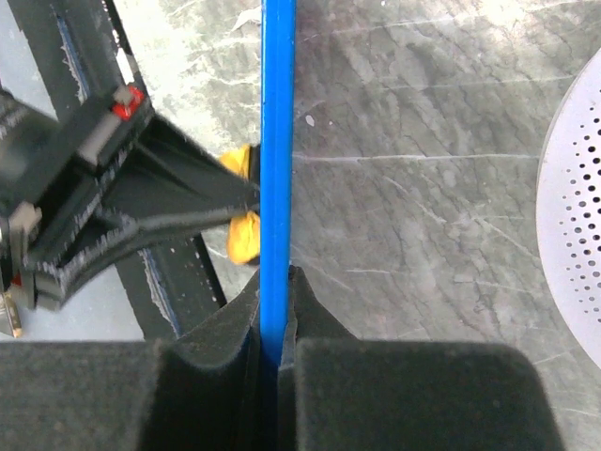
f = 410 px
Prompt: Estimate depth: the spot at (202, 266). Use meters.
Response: I'd estimate 0.355 m.

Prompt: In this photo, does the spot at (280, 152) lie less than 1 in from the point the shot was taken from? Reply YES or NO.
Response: NO.

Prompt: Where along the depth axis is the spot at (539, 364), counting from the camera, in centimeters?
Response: 23.7 cm, roughly.

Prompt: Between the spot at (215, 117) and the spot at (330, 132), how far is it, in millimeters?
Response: Roughly 99 mm in a straight line.

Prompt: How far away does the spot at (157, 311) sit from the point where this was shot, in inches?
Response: About 15.5 in from the camera.

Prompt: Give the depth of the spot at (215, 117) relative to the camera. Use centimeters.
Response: Somewhere near 31.4 cm.

